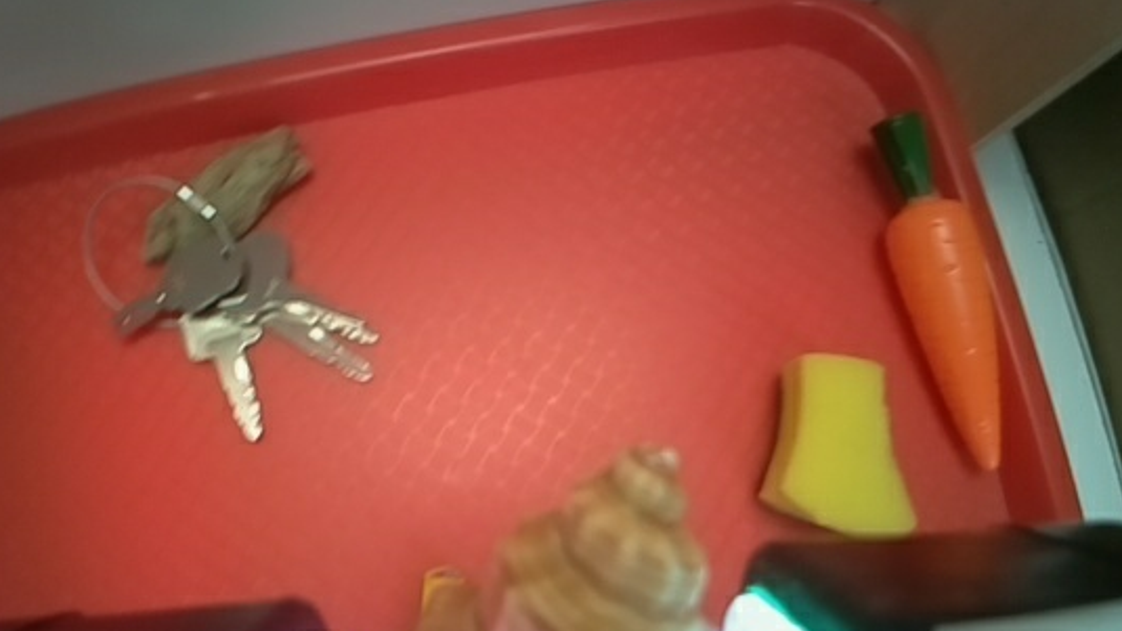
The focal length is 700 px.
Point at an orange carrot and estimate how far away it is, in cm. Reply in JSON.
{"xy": [948, 300], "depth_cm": 22.8}
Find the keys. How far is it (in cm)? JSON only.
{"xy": [223, 307], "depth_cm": 22.6}
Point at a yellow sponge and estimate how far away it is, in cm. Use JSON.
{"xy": [839, 447], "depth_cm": 21.0}
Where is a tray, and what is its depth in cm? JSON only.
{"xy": [535, 80], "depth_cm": 25.0}
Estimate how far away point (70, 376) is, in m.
0.23
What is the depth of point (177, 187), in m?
0.23
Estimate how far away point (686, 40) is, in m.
0.25
